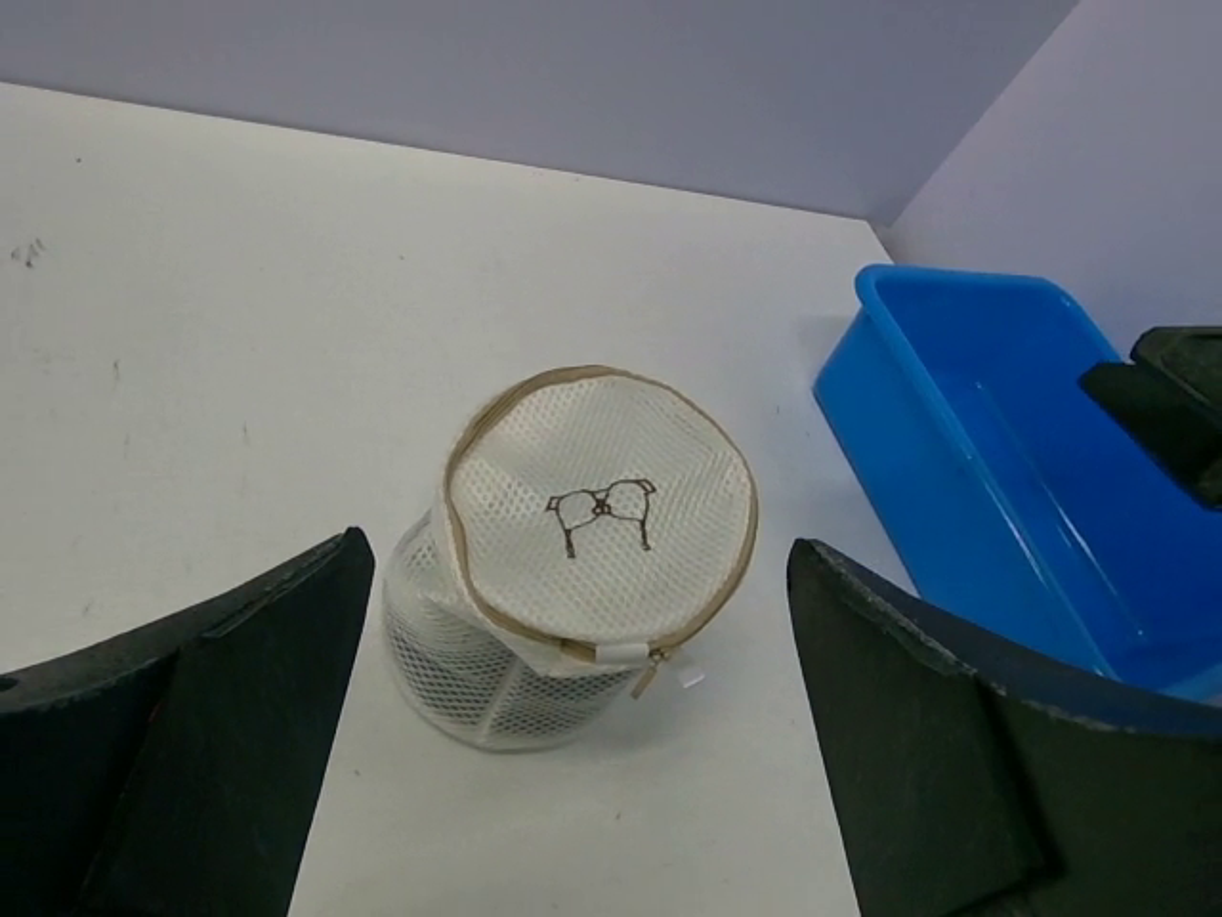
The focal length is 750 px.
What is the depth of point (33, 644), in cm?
36.7
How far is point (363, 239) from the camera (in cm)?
60.0
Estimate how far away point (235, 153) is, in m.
0.60
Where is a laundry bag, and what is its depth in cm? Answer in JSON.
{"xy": [583, 539], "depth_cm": 36.1}
